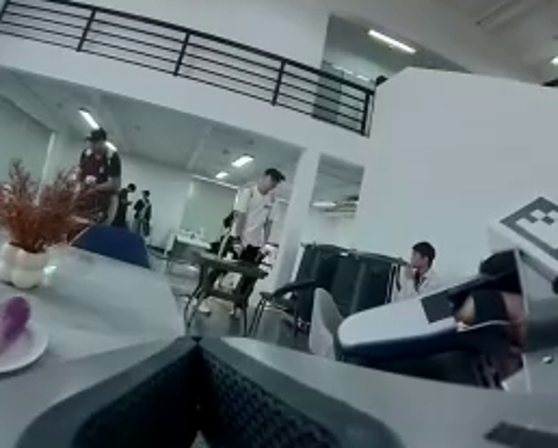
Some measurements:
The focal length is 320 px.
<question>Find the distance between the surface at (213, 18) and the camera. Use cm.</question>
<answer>The depth of the surface at (213, 18) is 435.6 cm.</answer>
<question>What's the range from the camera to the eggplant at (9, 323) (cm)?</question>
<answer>The eggplant at (9, 323) lies at roughly 33.6 cm from the camera.</answer>
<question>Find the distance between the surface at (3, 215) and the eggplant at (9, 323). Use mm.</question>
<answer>The segment joining the surface at (3, 215) and the eggplant at (9, 323) has a length of 286 mm.</answer>
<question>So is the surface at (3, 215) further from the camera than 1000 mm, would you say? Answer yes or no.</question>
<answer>no</answer>
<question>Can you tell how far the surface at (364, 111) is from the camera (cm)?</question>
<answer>Relative to the camera, the surface at (364, 111) sits at a depth of 528.4 cm.</answer>
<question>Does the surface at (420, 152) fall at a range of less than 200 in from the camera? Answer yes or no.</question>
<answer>yes</answer>
